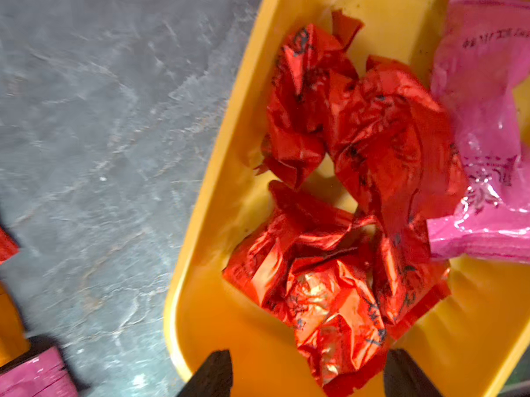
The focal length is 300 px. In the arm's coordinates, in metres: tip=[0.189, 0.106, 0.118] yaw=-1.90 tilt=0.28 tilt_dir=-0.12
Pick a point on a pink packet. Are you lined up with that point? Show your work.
Pink packet: pixel (504, 31)
Spot straight below the gripper: (312, 284)
Gap right in the image ≈ 0.085 m
Gap up in the image ≈ 0.114 m
Image right, in the arm's axes = (cos(yaw), sin(yaw)) = (cos(-1.90), sin(-1.90)) = (-0.323, -0.946)
Image up, in the arm's axes = (-sin(yaw), cos(yaw)) = (0.946, -0.323)
Move = gap right × image right + gap up × image up = 0.085 × (-0.323, -0.946) + 0.114 × (0.946, -0.323) = (0.080, -0.117) m
Goal = tip + move = (0.189, 0.106) + (0.080, -0.117) = (0.269, -0.011) m
Length of the move = √(0.080² + (-0.117)²) = 0.142 m
Lined up (within 0.02 m)? 0.142 ≥ 0.02, so no
